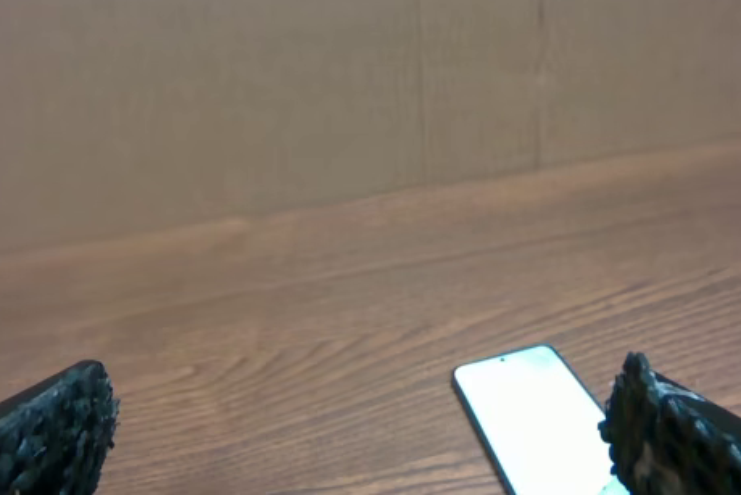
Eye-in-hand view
Operator: Is the phone at column 532, row 407 still farther away than 35 cm along the line the tool tip is pointing?
Robot: no
Operator: How should I move, left or right, to get my gripper in line with the phone at column 532, row 407? Answer in a sentence.
Robot: With the gripper as reference, the phone at column 532, row 407 sits to the right.
Operator: What is the vertical displacement of the phone at column 532, row 407 from the gripper axis in the tool frame in cm? Round it. Answer in a sentence.
Robot: The up/down move of the end effector in its own frame that lines it up with the phone at column 532, row 407 is 18 cm down.
